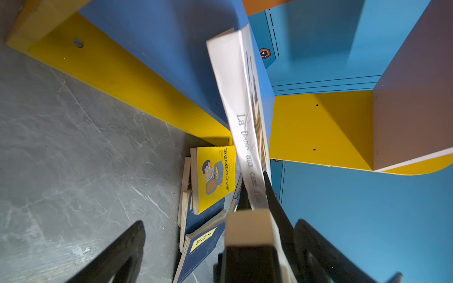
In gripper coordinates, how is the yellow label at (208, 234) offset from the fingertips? Left by 2.9 cm, down by 30.9 cm, forward by 20.7 cm
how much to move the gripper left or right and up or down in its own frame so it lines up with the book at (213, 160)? Left by 1.6 cm, down by 15.1 cm
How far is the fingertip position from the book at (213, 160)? About 33.1 cm
